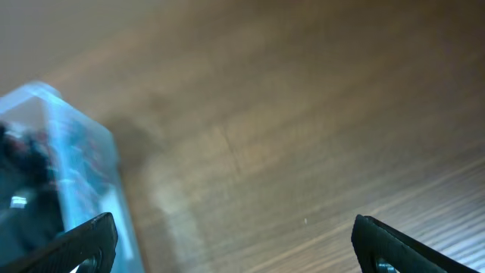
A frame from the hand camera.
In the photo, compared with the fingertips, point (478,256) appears lower.
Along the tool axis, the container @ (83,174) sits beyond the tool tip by 20.9 centimeters.
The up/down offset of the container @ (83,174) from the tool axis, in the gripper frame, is 11.7 centimeters down.
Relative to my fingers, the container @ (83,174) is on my left.
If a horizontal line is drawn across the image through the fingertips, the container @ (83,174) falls above it.
